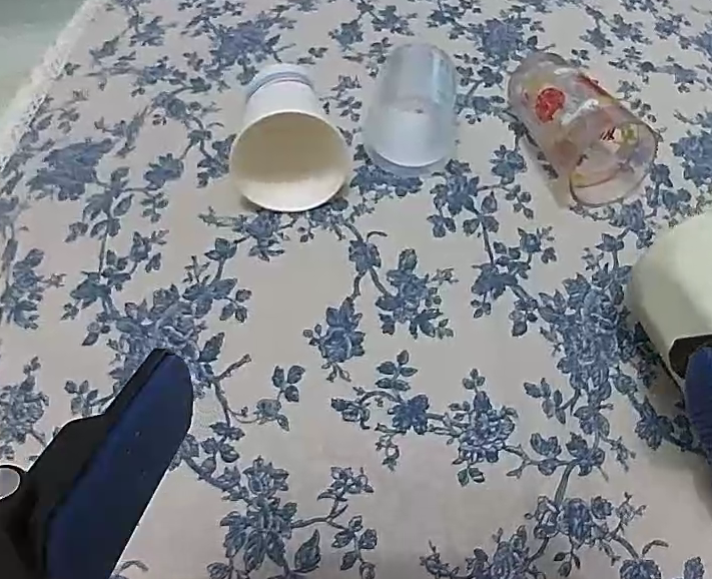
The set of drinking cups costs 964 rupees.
**Question:** What's the distance to the floral tablecloth at x=423, y=399 from the camera position? Tell me briefly.
**Answer:** 29.8 centimetres.

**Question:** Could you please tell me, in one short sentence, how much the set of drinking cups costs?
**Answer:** The set of drinking cups costs 964 rupees.

**Question:** How far would I have to move to get from the floral tablecloth at x=423, y=399 to the spot at pixel x=479, y=17 in a straight line? Tell me briefly.
**Answer:** Roughly 39.4 centimetres in a straight line.

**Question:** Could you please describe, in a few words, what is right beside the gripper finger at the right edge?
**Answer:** A rounded, cream-coloured object

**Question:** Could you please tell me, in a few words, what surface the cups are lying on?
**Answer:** A blue and white floral tablecloth

**Question:** So how far away from us is the white paper cup at x=287, y=151 in this picture? Tell me briefly.
**Answer:** About 35.1 centimetres.

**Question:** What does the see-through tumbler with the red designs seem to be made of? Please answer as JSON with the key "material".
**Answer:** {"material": "clear glass or plastic"}

